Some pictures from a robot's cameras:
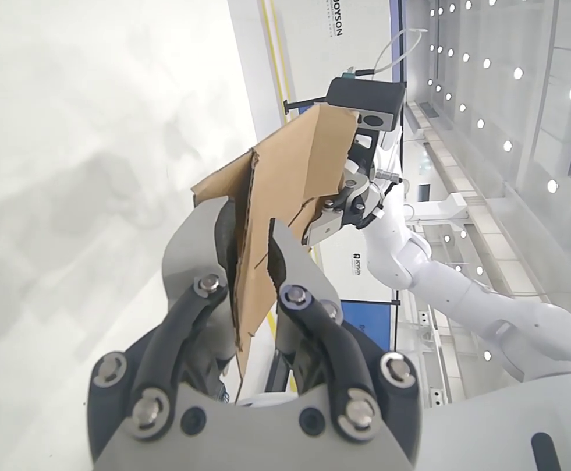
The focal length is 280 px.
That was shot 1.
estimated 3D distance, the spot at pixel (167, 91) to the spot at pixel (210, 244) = 13 in
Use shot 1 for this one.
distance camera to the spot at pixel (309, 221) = 10 in
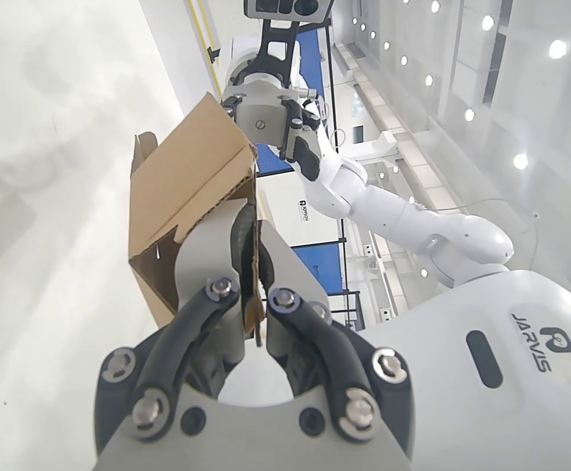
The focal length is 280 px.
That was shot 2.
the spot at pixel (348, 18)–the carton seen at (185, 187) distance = 321 in
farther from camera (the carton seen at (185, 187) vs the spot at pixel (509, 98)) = the spot at pixel (509, 98)
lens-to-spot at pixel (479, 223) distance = 21 in
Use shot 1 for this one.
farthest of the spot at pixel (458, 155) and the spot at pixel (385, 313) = the spot at pixel (458, 155)
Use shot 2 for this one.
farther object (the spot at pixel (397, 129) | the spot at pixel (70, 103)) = the spot at pixel (397, 129)
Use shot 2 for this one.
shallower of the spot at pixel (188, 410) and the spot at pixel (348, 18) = the spot at pixel (188, 410)
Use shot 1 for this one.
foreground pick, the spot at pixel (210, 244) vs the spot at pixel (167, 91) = the spot at pixel (210, 244)
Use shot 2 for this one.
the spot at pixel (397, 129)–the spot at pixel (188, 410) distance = 270 in
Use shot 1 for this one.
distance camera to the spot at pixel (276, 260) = 4 in
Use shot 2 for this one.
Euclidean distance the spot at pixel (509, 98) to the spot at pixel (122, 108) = 202 in
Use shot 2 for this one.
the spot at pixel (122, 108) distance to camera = 15 in
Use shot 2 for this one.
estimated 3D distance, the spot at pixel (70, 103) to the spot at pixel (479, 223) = 26 in
